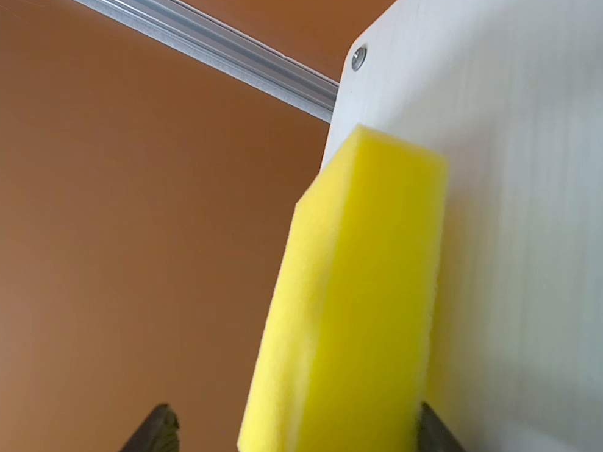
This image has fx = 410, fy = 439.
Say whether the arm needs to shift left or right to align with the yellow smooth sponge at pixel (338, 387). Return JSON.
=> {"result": "right"}
